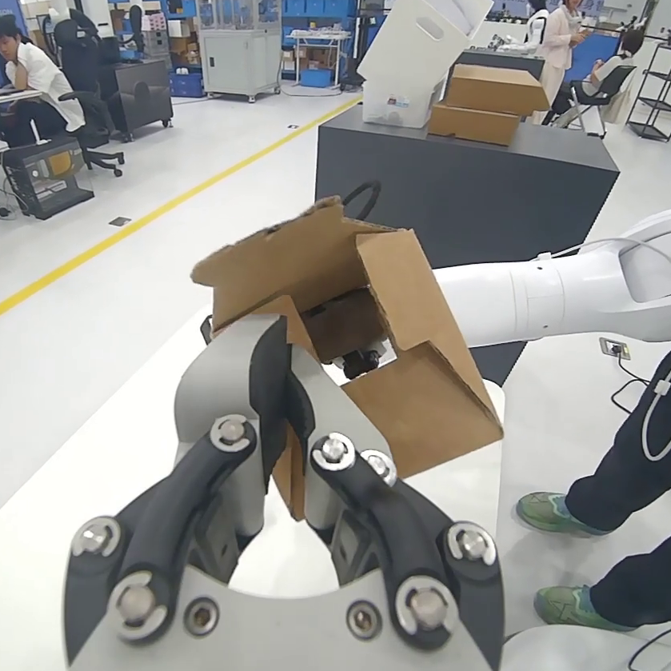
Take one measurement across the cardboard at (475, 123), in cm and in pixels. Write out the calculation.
Actual size: about 20.9 cm
Opposite edges: (431, 117), (516, 130)
Apparent size = sqrt((516 - 431)^2 + (130 - 117)^2) = 86 px
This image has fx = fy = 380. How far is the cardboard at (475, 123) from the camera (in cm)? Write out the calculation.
Distance = focal length * actual size / apparent size = 380 * 20.9 / 86 = 92.3 cm
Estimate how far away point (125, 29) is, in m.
4.01
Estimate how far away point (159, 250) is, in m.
2.32
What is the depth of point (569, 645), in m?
0.65
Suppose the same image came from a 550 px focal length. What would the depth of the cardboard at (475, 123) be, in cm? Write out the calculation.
Distance = focal length * actual size / apparent size = 550 * 20.9 / 86 = 133.7 cm
